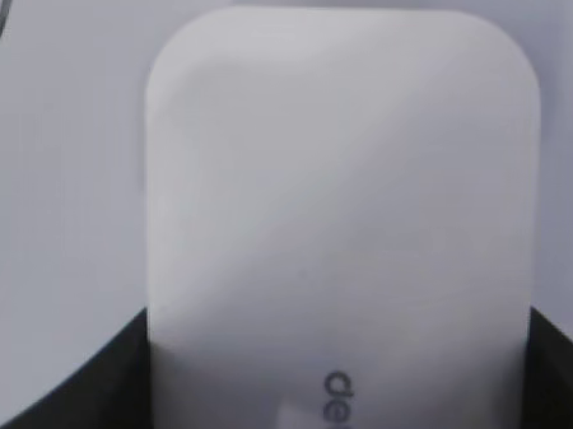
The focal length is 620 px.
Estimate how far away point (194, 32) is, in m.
0.100
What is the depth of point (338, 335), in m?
0.106
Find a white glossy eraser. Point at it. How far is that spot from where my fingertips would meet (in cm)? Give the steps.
Where the fingertips would meet: at (334, 338), depth: about 12.1 cm
White glossy eraser: at (344, 154), depth: about 10.2 cm
Forward = object depth - fingertip depth = 10.2 - 12.1 = -1.9 cm
Right of the fingertips: about 0.2 cm
Down from the fingertips: about -3.4 cm
Distance = sqrt(forward^2 + right^2 + down^2) = sqrt((-1.9)^2 + 0.2^2 + (-3.4)^2) = 3.9 cm
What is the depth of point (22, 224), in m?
0.136
